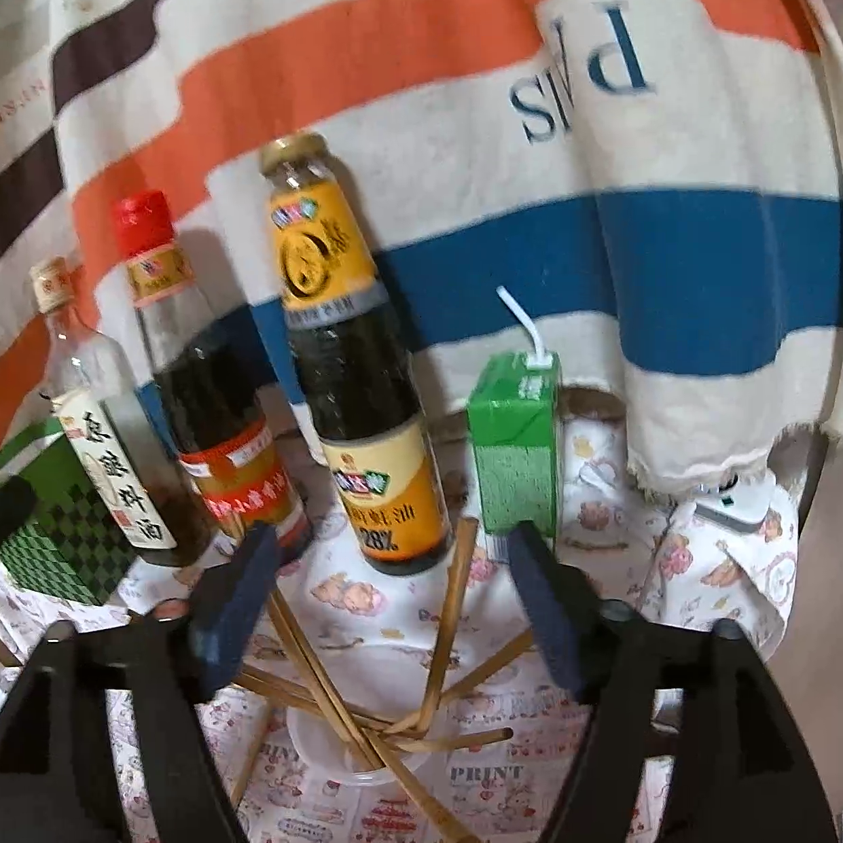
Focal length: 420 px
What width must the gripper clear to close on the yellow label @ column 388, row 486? 5.3 cm.
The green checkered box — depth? 24.2 cm.
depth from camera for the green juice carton 18.6 cm.
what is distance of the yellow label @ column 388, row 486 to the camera 21.0 cm.
